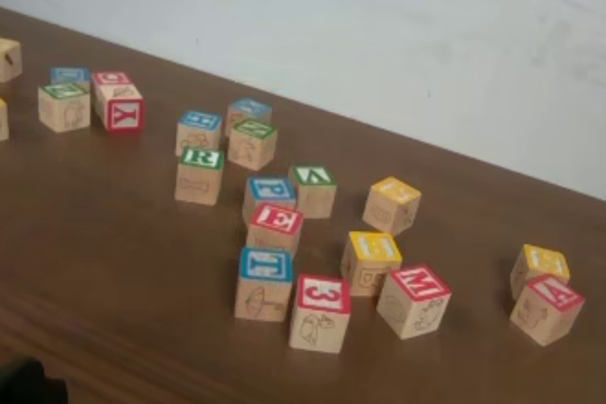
**If we keep only the pixel columns to the right of the blue-faced cube located at (199, 125)'s center, is the block located at (322, 309)'s center kept?**
yes

**After a 90-degree counterclockwise rotation of the image, is the block located at (322, 309) positioned above or below the blue-faced cube located at (199, 125)?**
above

